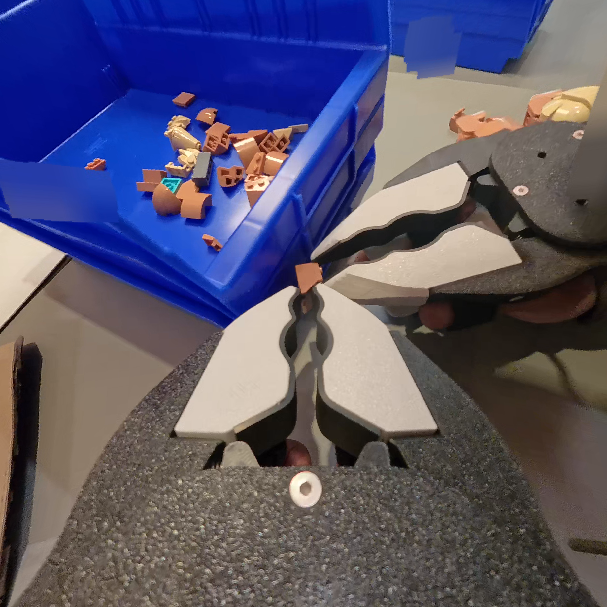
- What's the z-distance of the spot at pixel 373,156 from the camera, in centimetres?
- 24.3 centimetres
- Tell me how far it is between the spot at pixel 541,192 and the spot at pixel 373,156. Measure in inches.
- 6.1 inches
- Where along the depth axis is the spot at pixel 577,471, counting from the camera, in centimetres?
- 16.7 centimetres
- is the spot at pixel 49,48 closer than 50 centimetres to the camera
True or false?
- True
